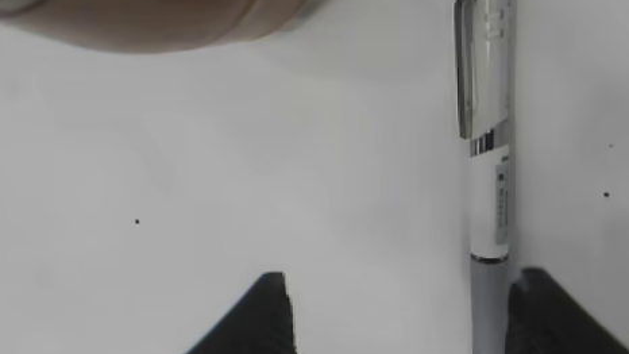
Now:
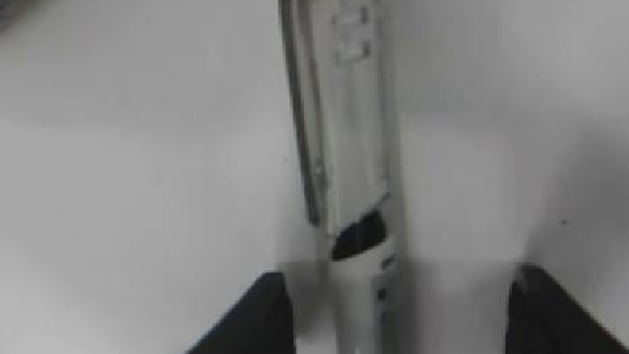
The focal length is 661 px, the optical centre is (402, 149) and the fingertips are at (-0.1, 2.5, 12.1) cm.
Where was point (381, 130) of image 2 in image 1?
[506, 79]
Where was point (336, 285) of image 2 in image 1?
[473, 172]
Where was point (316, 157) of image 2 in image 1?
[467, 99]
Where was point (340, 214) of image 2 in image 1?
[478, 129]
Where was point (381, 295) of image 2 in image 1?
[500, 177]
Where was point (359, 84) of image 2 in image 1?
[496, 51]
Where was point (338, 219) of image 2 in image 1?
[477, 133]
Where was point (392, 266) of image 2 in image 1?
[507, 162]
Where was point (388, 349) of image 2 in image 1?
[502, 212]
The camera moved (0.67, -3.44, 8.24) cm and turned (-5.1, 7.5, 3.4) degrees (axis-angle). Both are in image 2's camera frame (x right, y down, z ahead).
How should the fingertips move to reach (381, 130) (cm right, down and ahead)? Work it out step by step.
In image 1: (506, 79)
Lens distortion: small
Corrected for the turn = (506, 79) rotated by (5.1, -7.5, -3.4) degrees = (413, 16)
Disparity in y = 16 - 130 = -114 px
Pixels from centre = 16 - 149 = -133 px
Depth = (focal length * move down - pixels from centre * move ahead) / disparity = (661 * (-3.44) - (-133) * 8.24) / (-114) = (-2273.84 - (-1095.92)) / (-114) = -1177.92 / (-114) = 10.3 cm
Right of the camera = (x - centre x) * depth / focal length = (381 - 402) * 10.3 / 661 = -0.3 cm
Down from the camera = (y - centre y) * depth / focal length = (130 - 149) * 10.3 / 661 = -0.3 cm
From the fingertips = (right, down, depth) - fingertips = (-0.3, -0.3, 10.3) - (-0.1, 2.5, 12.1) = (-0.2, -2.8, -1.8) cm
Would the fingertips close on that exact spot? no
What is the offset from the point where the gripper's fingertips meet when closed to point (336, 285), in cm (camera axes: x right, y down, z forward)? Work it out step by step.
In image 1: (473, 172)
Lens distortion: small
Corrected for the turn = (473, 172) rotated by (5.1, -7.5, -3.4) degrees = (386, 111)
Disparity in y = 111 - 285 = -174 px
Pixels from centre = 111 - 149 = -38 px
Depth = (focal length * move down - pixels from centre * move ahead) / disparity = (661 * (-3.44) - (-38) * 8.24) / (-174) = (-2273.84 - (-313.12)) / (-174) = -1960.72 / (-174) = 11.3 cm
Right of the camera = (x - centre x) * depth / focal length = (336 - 402) * 11.3 / 661 = -1.1 cm
Down from the camera = (y - centre y) * depth / focal length = (285 - 149) * 11.3 / 661 = 2.3 cm
From the fingertips = (right, down, depth) - fingertips = (-1.1, 2.3, 11.3) - (-0.1, 2.5, 12.1) = (-1.0, -0.2, -0.8) cm
Would the fingertips close on that exact spot? yes
